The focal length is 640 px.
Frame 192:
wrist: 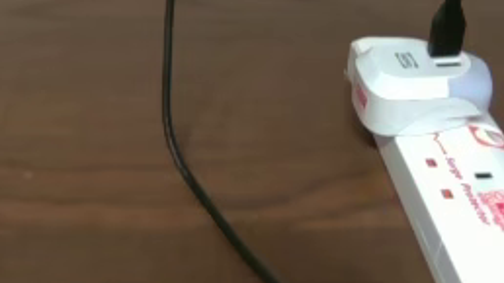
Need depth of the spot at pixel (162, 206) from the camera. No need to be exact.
The distance from the camera to the spot at pixel (162, 206) is 34 cm.
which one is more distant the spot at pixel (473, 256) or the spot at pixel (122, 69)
Between the spot at pixel (473, 256) and the spot at pixel (122, 69), the one lying at greater depth is the spot at pixel (122, 69).
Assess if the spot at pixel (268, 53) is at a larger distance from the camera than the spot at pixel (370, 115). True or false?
True.
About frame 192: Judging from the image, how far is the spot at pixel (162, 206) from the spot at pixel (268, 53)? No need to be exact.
The Euclidean distance from the spot at pixel (162, 206) to the spot at pixel (268, 53) measures 16 cm.
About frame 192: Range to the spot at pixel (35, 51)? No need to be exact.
Seen from the camera, the spot at pixel (35, 51) lies at a depth of 45 cm.
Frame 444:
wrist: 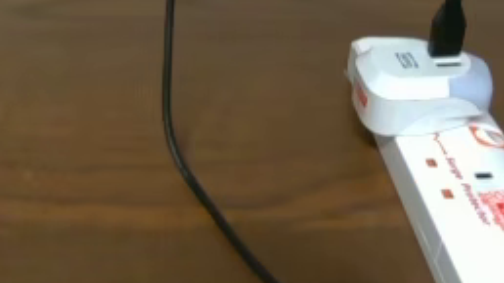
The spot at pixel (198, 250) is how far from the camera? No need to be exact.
Relative to the camera, the spot at pixel (198, 250) sits at a depth of 31 cm.
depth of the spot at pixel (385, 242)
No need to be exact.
Seen from the camera, the spot at pixel (385, 242) lies at a depth of 32 cm.
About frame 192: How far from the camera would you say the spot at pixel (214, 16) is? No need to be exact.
The camera is separated from the spot at pixel (214, 16) by 50 cm.
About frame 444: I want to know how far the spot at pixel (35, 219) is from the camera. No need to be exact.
Along the camera's viewing axis, the spot at pixel (35, 219) is 32 cm out.
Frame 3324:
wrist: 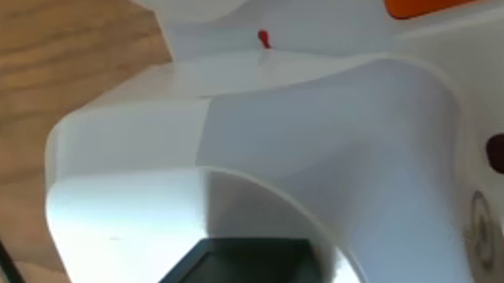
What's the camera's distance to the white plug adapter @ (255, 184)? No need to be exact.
From where the picture was taken, the white plug adapter @ (255, 184) is about 8 cm away.
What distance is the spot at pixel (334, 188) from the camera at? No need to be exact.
The distance from the camera to the spot at pixel (334, 188) comes out to 8 cm.
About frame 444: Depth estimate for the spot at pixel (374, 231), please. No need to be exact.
From the lens, the spot at pixel (374, 231) is about 33 cm away.
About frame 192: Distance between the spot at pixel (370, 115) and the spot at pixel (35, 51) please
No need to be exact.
In the real scene, the spot at pixel (370, 115) and the spot at pixel (35, 51) are separated by 25 cm, point to point.
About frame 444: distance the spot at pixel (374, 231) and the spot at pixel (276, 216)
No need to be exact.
From the spot at pixel (374, 231) to the spot at pixel (276, 216) it is 5 cm.
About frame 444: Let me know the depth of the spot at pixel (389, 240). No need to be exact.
The spot at pixel (389, 240) sits 32 cm from the camera.
